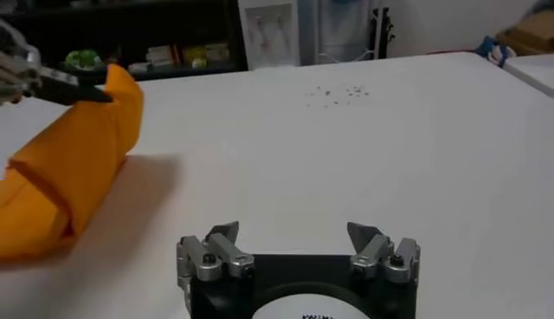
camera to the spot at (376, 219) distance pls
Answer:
28.7 centimeters
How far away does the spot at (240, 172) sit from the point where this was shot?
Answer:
36.6 centimeters
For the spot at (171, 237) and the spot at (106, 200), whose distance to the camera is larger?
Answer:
the spot at (106, 200)
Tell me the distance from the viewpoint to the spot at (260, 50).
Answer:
157.3 centimeters
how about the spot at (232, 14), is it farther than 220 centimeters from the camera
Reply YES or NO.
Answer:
NO
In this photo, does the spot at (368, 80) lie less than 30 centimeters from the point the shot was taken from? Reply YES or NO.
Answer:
NO
